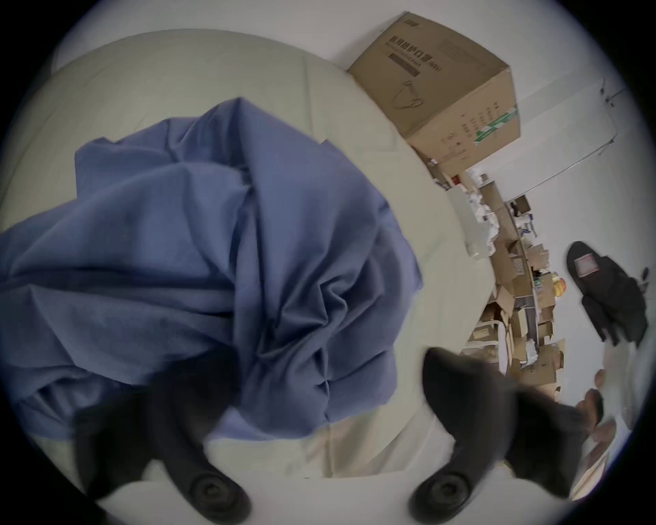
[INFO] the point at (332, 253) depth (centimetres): 12.8
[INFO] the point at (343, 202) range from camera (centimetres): 14.5
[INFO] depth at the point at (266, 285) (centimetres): 11.0
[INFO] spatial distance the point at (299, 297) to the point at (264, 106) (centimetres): 26.8
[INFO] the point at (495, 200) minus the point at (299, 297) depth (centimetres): 97.5
